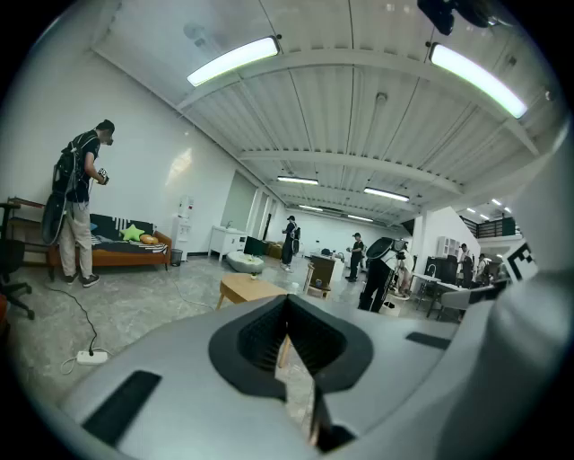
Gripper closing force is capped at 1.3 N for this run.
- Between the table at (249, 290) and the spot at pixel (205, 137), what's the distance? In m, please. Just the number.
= 3.10
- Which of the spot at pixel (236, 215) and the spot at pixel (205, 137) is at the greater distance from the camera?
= spot at pixel (236, 215)
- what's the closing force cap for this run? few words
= 1.3 N
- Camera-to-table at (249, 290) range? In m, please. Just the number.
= 1.15
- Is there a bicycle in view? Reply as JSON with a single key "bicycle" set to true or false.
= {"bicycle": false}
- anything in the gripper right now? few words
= nothing, it's empty
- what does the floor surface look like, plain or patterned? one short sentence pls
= The floor is grey with a mottled, marbled look.
